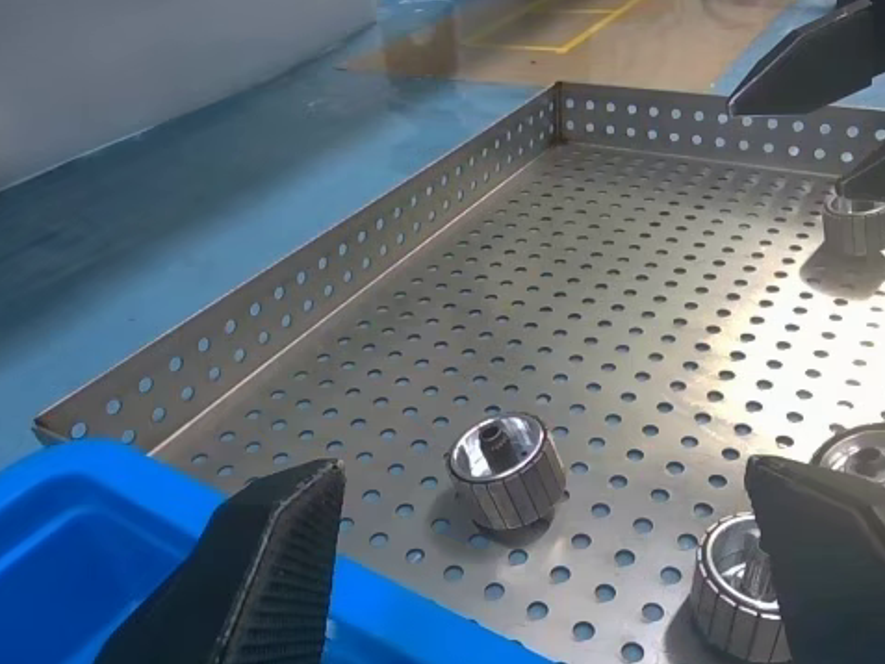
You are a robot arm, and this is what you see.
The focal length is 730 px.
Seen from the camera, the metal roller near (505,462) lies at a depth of 23.5 centimetres.
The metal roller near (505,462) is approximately 3.5 centimetres in width.
